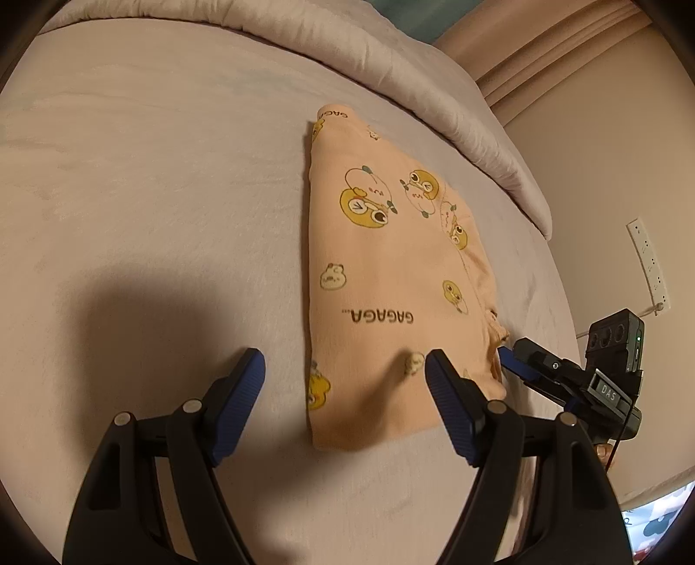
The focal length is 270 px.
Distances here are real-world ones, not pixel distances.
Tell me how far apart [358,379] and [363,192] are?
0.125 m

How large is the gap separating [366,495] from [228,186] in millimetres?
211

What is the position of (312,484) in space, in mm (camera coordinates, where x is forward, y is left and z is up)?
(111, 19, -107)

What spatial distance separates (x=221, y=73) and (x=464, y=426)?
32.7cm

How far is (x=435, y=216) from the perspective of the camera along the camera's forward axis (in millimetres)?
237

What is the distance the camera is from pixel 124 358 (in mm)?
88

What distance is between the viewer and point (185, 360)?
0.107 meters

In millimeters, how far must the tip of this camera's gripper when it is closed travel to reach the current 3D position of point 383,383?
25

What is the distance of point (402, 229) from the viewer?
19.3 centimetres

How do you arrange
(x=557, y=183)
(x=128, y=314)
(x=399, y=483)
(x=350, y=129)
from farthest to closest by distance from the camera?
(x=557, y=183) → (x=350, y=129) → (x=399, y=483) → (x=128, y=314)

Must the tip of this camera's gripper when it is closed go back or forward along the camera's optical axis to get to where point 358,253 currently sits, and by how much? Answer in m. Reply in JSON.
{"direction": "forward", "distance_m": 0.024}

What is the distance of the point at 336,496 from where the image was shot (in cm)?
11.4

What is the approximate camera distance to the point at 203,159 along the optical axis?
14.8 centimetres

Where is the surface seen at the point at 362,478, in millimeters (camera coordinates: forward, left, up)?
(126, -8, -115)

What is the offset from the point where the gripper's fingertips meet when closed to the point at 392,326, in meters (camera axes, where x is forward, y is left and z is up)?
(0.015, -0.025, 0.011)

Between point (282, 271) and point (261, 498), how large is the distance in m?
0.128

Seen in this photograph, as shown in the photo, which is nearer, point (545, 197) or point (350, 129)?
point (350, 129)

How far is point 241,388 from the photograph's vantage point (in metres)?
0.090

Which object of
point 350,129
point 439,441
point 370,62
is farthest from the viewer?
point 370,62

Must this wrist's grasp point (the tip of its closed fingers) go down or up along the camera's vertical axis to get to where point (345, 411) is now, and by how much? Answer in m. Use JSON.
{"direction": "down", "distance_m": 0.030}

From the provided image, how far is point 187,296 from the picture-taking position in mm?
118

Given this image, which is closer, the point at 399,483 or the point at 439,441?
the point at 399,483

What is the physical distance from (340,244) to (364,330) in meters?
0.050

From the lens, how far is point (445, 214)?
0.254 metres

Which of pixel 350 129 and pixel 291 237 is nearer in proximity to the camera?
pixel 291 237

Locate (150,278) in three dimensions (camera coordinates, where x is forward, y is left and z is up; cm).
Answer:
(10.9, 10.1, 0.2)

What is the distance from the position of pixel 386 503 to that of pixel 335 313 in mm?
128
